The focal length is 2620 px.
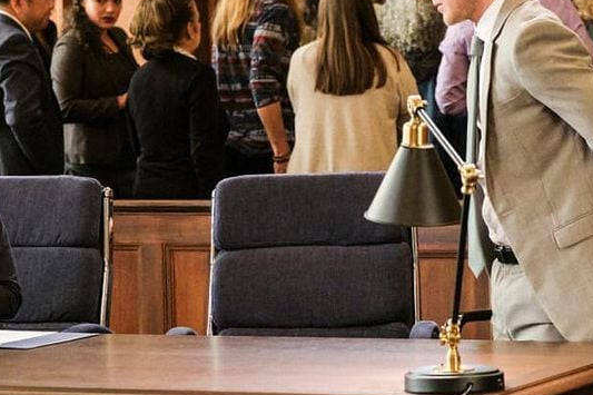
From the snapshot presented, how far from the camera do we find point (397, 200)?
13.5ft

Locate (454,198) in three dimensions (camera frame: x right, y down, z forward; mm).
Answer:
(248, 2, 4101)

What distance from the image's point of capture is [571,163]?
15.5 ft

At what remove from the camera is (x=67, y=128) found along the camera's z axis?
10.1m

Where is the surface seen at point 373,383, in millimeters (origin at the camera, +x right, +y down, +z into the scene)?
(127, 306, 4312)

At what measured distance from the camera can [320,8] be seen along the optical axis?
840 cm

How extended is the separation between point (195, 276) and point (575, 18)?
146 cm

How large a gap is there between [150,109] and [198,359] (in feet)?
13.2

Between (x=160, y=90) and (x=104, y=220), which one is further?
(x=160, y=90)

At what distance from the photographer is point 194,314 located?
8000mm

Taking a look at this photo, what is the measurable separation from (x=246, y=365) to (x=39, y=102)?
4.19m

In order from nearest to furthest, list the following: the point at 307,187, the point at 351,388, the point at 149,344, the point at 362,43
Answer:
the point at 351,388 → the point at 149,344 → the point at 307,187 → the point at 362,43

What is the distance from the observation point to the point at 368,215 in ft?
13.4

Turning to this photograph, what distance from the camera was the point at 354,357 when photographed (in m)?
4.82

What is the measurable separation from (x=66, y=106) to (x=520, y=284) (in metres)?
4.81

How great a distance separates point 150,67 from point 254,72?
38 centimetres

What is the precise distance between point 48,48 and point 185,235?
203 centimetres

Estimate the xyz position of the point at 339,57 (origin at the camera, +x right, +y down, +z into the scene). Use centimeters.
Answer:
(14, -45, 845)

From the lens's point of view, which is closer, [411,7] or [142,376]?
[142,376]

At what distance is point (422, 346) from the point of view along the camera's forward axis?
5.06 metres

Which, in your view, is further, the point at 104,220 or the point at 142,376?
the point at 104,220

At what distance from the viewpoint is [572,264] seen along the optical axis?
471cm

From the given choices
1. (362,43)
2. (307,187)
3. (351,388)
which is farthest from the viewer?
(362,43)
